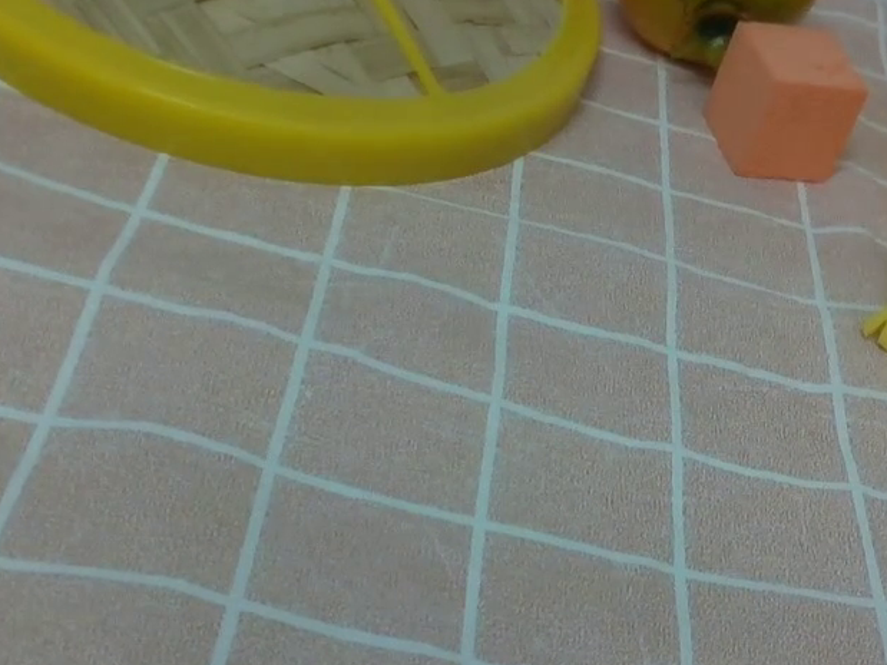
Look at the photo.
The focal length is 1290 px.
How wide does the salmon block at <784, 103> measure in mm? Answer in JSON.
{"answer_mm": 47}
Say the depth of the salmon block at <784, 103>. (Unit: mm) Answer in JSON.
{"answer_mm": 405}
